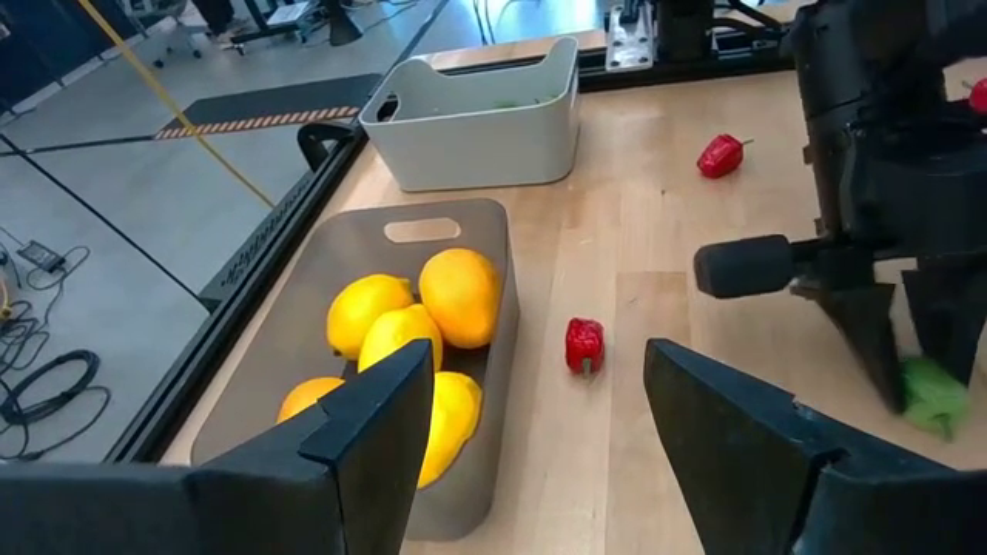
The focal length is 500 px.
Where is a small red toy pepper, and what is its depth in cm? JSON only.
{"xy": [583, 332], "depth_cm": 30.5}
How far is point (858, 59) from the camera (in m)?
0.230
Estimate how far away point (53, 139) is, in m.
3.495
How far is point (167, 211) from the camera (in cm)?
237.7
